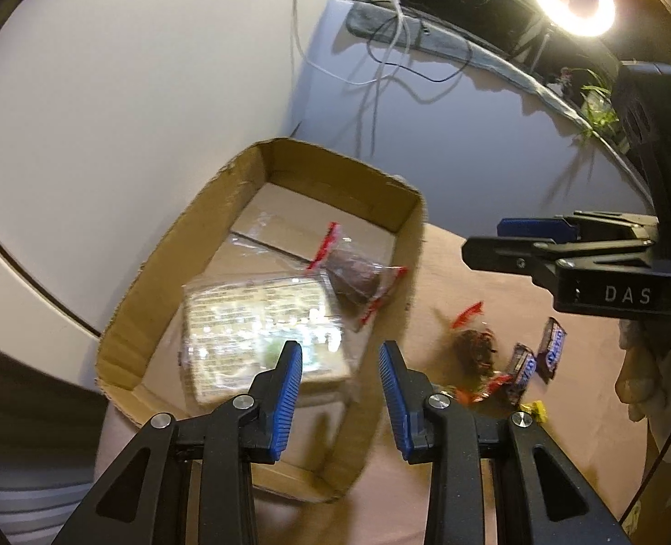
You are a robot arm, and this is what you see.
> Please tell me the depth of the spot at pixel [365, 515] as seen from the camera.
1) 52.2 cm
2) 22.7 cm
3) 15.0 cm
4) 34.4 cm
3
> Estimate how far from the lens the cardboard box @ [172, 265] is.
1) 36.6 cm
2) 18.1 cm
2
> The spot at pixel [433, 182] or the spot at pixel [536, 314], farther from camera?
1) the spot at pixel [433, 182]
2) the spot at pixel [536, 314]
1
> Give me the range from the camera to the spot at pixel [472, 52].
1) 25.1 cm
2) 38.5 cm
2
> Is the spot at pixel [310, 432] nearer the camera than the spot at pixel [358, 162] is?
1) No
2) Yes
2
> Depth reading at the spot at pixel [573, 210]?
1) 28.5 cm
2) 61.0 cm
2
